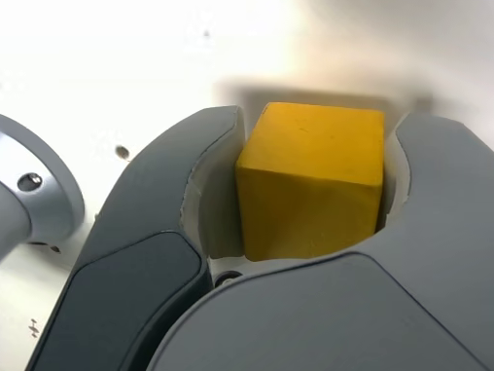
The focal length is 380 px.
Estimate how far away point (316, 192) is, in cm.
10.3
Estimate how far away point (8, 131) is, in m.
0.214
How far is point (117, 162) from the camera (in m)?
0.213
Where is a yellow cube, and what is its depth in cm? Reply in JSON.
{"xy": [312, 179], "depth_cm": 10.1}
